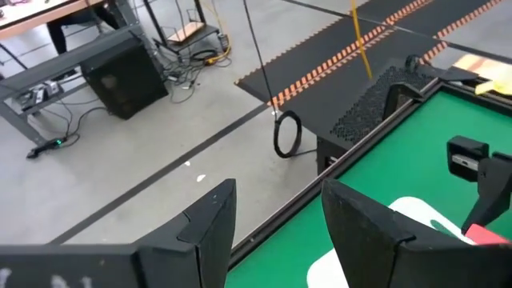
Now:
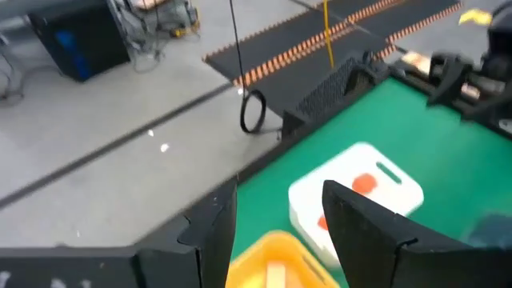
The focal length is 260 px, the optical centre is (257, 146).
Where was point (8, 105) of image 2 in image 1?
[67, 146]
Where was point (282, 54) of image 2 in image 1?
[316, 68]
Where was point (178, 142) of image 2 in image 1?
[214, 171]
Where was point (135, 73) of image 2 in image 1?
[172, 104]
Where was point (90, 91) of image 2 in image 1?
[133, 127]
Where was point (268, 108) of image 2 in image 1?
[304, 128]
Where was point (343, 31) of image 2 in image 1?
[382, 34]
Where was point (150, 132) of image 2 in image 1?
[187, 162]
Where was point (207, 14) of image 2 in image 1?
[237, 38]
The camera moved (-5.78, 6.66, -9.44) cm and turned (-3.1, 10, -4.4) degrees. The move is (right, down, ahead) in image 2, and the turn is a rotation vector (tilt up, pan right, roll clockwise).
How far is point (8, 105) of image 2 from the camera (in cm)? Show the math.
In image 1: (67, 146)
Lens distortion: small
Without the rotation = (67, 146) rotated by (3.1, -10, 4.4) degrees = (-13, 112)
Shift in x = -13 − 8 = -21 px
Pixels from centre = -13 − 257 = -270 px
Depth = (focal length × move right − pixels from centre × move ahead) / shift = (260 × (-5.78) − (-270) × (-9.44)) / (-21) = (-1502.8 − 2548.8) / (-21) = -4051.6 / (-21) = 192.9 cm
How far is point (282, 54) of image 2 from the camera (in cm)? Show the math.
In image 1: (316, 68)
Lens distortion: small
Without the rotation = (316, 68) rotated by (3.1, -10, 4.4) degrees = (277, 58)
Shift in x = 277 − 282 = -5 px, too small to triangulate
Depth ≈ 230.8 cm
